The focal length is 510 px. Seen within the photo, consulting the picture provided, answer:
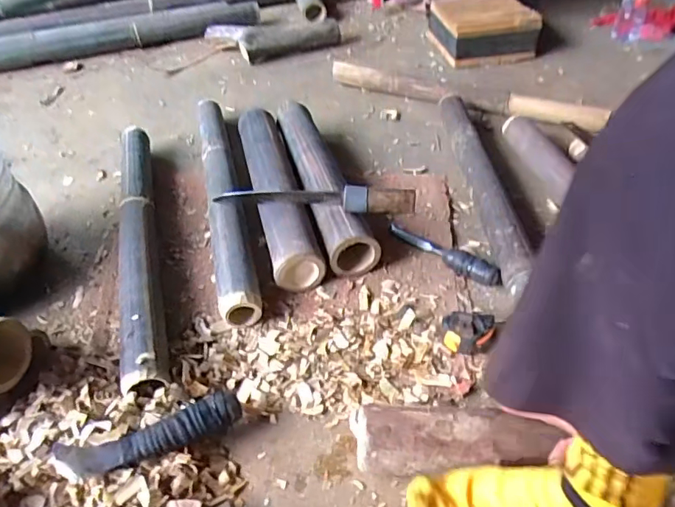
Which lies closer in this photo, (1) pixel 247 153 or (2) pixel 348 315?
(2) pixel 348 315

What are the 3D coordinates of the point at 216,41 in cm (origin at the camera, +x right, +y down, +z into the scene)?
(-34.1, -59.7, 144.6)

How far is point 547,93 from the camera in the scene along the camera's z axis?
123.1 centimetres

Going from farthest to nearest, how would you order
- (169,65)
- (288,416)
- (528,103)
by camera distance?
(169,65), (528,103), (288,416)

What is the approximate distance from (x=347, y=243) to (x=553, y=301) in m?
0.46

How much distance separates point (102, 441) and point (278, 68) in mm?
1055

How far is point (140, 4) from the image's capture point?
1556mm

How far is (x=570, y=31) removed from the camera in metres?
1.32

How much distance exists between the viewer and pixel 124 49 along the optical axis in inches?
57.44

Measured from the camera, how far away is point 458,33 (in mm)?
1270

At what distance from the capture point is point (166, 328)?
70.5 centimetres

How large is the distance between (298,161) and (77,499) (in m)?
0.62

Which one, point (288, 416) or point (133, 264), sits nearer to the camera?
point (288, 416)

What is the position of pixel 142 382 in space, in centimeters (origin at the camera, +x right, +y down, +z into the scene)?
(-23.2, 15.4, 61.0)

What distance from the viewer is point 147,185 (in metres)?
0.91

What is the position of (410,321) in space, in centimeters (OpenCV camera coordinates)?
(10.1, 9.5, 71.6)

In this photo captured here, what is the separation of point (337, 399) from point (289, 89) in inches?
35.76

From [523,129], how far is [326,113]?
0.41m

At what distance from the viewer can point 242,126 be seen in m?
1.04

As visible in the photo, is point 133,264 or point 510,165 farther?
point 510,165

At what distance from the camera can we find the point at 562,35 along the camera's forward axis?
131.1 centimetres

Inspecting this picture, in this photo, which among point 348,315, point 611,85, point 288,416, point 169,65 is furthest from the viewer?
point 169,65

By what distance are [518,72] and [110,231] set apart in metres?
1.01
